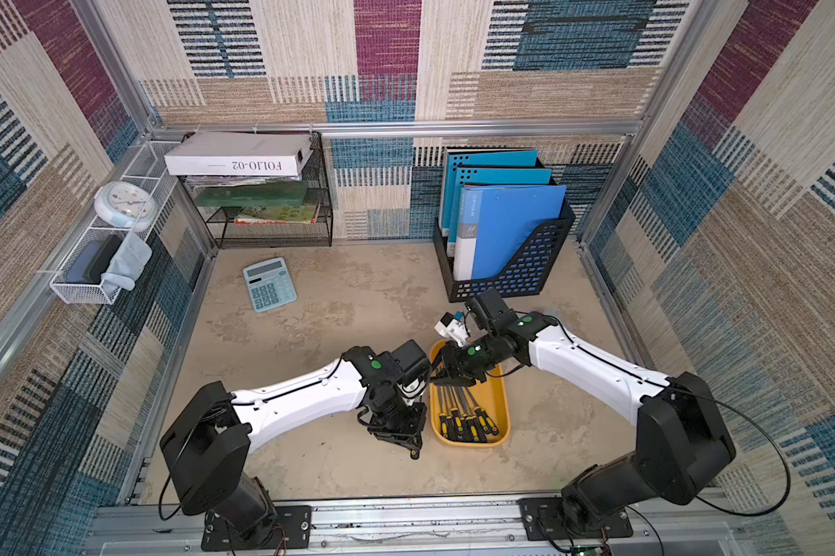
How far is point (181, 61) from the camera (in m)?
0.84
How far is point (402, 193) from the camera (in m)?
1.15
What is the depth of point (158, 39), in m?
0.80
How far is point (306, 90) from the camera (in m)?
0.89
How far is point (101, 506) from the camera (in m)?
0.78
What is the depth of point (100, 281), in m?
0.64
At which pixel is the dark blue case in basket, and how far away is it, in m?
(93, 257), 0.663 m
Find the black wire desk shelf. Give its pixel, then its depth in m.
(242, 185), 0.820 m
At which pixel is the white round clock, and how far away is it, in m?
(126, 205), 0.763 m
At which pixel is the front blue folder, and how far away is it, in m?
(495, 223), 0.940 m
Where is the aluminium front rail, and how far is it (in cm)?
(665, 541), 72.9 cm
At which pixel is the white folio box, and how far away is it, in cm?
(288, 153), 78.7 cm
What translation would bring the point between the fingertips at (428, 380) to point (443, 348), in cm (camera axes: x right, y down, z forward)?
2.5, -7.2, -4.1
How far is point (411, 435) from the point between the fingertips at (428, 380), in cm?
15.9
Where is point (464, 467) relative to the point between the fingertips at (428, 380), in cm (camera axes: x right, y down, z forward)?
7.7, 18.8, 1.8
